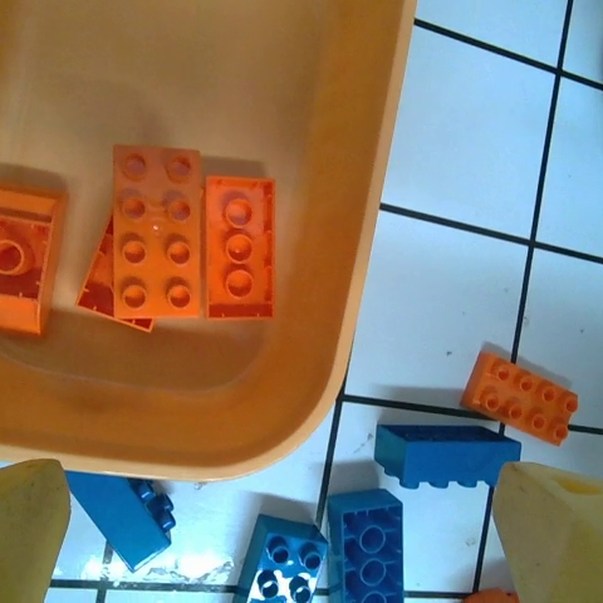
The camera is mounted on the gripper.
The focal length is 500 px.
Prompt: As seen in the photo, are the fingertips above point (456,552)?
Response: Yes.

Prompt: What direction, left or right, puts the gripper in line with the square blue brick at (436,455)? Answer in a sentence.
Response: Horizontally, the square blue brick at (436,455) is offset from the gripper to the right.

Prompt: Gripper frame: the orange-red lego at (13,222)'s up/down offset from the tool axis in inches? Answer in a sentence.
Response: For the arm to point straight at the orange-red lego at (13,222), its up/down shift in the gripper's own frame is 0.6in up.

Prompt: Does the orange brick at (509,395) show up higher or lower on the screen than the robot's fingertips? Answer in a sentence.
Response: In the photo, the orange brick at (509,395) appears higher than the robot's fingertips.

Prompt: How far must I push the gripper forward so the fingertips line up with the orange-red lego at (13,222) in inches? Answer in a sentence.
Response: The forward offset of the orange-red lego at (13,222) from the gripper's fingertips along the gripper's pointing direction is 4.6in.

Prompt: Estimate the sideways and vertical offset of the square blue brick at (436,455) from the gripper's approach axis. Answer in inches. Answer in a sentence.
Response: The in-plane displacement from the gripper axis to the square blue brick at (436,455) amounts to 2.9in to the right and 3.7in down.

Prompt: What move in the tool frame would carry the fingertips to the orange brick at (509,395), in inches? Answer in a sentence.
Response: In the end effector's own frame, reaching the orange brick at (509,395) takes a move of 4.9in to the right, 3.5in down and 5.8in forward.

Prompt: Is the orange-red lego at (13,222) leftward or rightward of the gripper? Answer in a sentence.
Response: Horizontally, the orange-red lego at (13,222) is offset from the gripper to the left.

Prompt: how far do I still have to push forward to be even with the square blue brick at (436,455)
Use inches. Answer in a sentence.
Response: In the pointing direction, the distance still to close between the jaws and the square blue brick at (436,455) is 4.3in.

